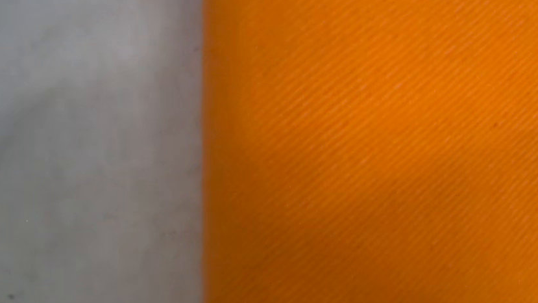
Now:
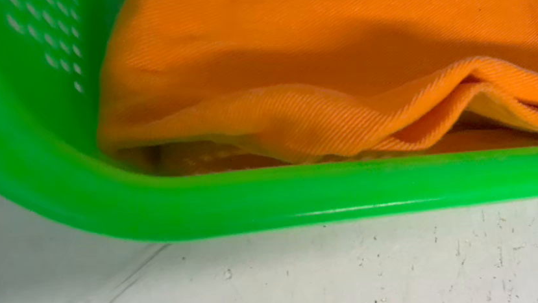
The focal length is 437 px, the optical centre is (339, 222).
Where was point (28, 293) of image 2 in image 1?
out of view
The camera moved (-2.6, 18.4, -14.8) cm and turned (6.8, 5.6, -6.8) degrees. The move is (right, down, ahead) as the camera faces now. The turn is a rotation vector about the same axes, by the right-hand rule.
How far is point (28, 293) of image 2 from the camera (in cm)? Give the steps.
In image 1: out of view, so can't triangulate
Depth ≈ 18.4 cm
